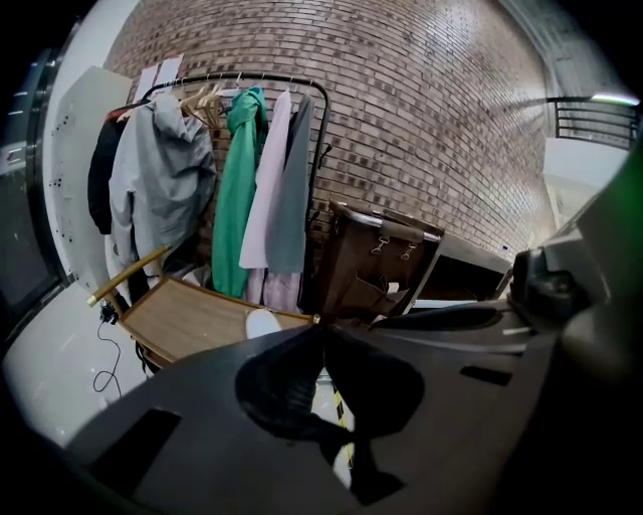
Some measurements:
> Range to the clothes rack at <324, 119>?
47.6 cm.
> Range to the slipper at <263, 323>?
43.9 cm.
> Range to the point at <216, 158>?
66.1 cm.
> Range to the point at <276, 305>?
62.9 cm.
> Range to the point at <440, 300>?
61.8 cm.
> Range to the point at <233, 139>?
32.6 cm.
